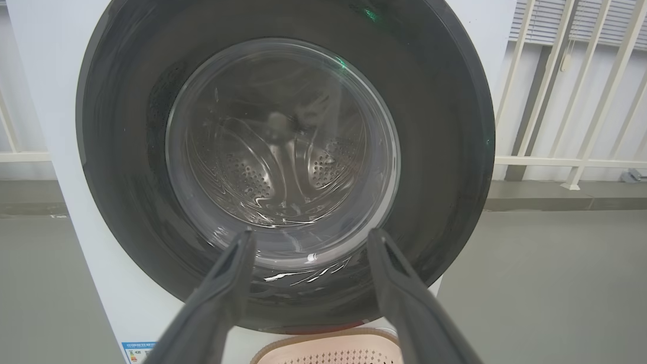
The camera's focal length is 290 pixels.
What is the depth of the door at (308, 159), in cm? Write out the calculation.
Real size ≈ 46.3 cm
Edge pixels: (80, 159), (494, 159)
Size in the image = 494 − 80 = 414 px
Depth = focal length × real size ÷ size in the image = 290 × 46.3 ÷ 414 = 32.4 cm
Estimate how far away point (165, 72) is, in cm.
31.2
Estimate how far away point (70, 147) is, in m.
0.345
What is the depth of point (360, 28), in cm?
29.7
